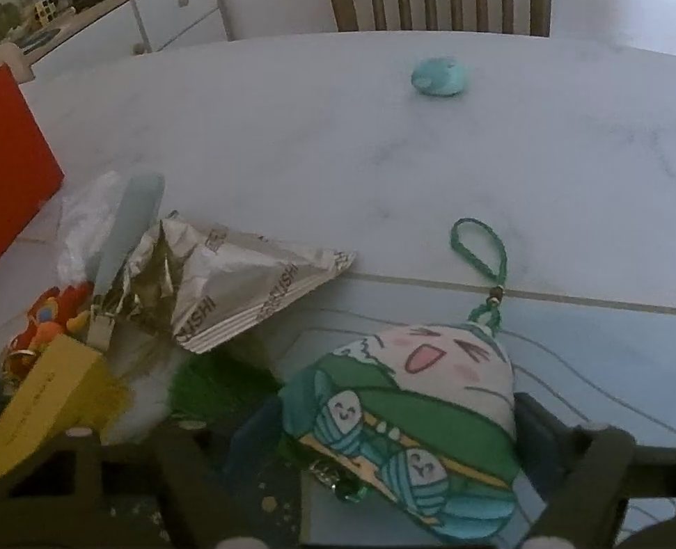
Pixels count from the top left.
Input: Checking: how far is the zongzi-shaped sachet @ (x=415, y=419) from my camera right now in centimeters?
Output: roughly 12.0 centimeters
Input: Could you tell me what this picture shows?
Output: It shows a robot gripper's jaws on either side of a green plush sachet with a cartoon face, on a pale marbled table with a crumpled wrapper and other small items nearby.
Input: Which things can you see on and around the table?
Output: I can see a green plush sachet with a smiling face and a cord loop, a crumpled silver-and-gold wrapper, a small turquoise object, a yellow block-like item, a red-and-orange figure, some clear plastic, part of a red object and a wooden chair back.
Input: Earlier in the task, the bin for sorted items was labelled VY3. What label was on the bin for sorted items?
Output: The bin for sorted items was labelled VY3.
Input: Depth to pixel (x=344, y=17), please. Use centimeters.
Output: roughly 96.5 centimeters
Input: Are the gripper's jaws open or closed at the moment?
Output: The gripper's jaws are open, with one on either side of the view.
